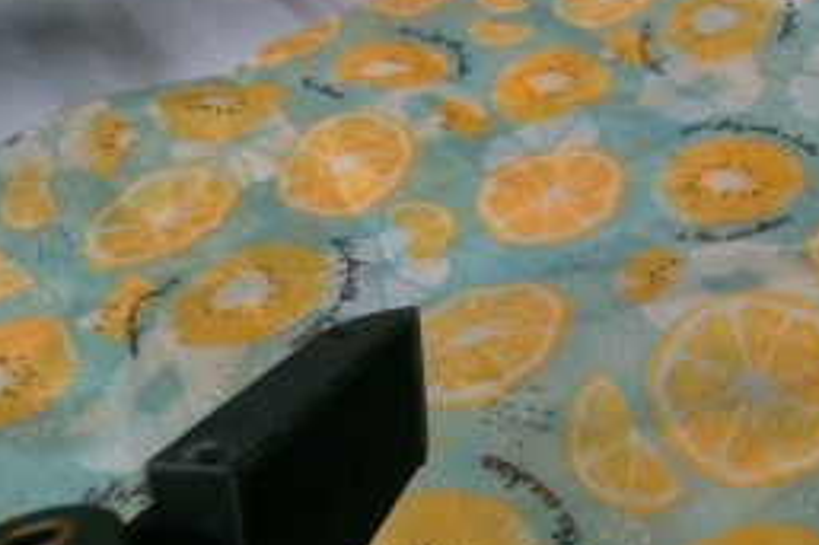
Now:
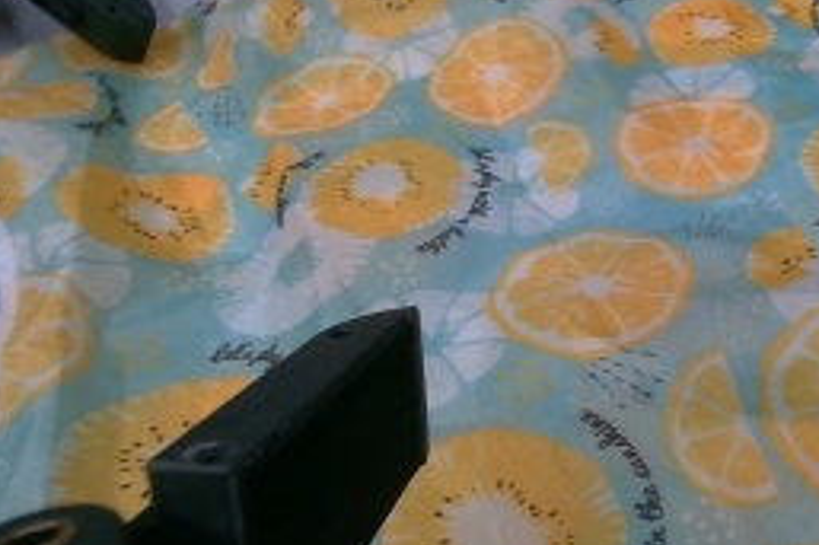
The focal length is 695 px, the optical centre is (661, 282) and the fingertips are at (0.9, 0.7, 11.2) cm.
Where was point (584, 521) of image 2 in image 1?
out of view
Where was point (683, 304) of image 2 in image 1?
[561, 333]
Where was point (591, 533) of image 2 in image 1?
out of view
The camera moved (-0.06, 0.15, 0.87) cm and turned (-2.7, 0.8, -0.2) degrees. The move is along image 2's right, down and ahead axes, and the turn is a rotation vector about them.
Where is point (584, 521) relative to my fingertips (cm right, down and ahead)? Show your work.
Match in image 1: out of view, so can't triangulate
Estimated depth ≈ 14.7 cm
Right of the camera = (x − centre x) × depth ÷ focal length = (584 − 661) × 14.7 ÷ 695 = -1.6 cm
Down from the camera = (y − centre y) × depth ÷ focal length = (521 − 282) × 14.7 ÷ 695 = 5.1 cm
From the fingertips = (right, down, depth) − fingertips = (-1.6, 5.1, 14.7) − (0.9, 0.7, 11.2) = (-2.5, 4.4, 3.5) cm
Between the fingers? no
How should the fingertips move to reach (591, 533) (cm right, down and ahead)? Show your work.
Match in image 1: out of view, so can't triangulate
Estimated depth ≈ 14.5 cm
Right of the camera = (x − centre x) × depth ÷ focal length = (591 − 661) × 14.5 ÷ 695 = -1.5 cm
Down from the camera = (y − centre y) × depth ÷ focal length = (533 − 282) × 14.5 ÷ 695 = 5.2 cm
From the fingertips = (right, down, depth) − fingertips = (-1.5, 5.2, 14.5) − (0.9, 0.7, 11.2) = (-2.4, 4.5, 3.3) cm
Between the fingers? no
